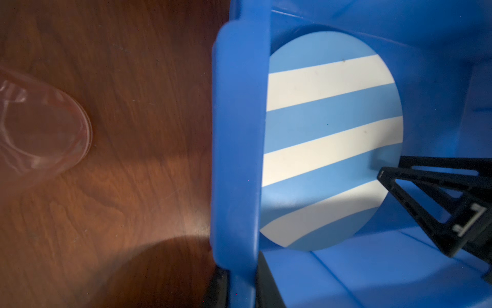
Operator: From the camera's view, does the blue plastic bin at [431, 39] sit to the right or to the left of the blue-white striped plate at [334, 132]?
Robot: right
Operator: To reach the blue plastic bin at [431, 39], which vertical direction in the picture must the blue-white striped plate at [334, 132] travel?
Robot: up
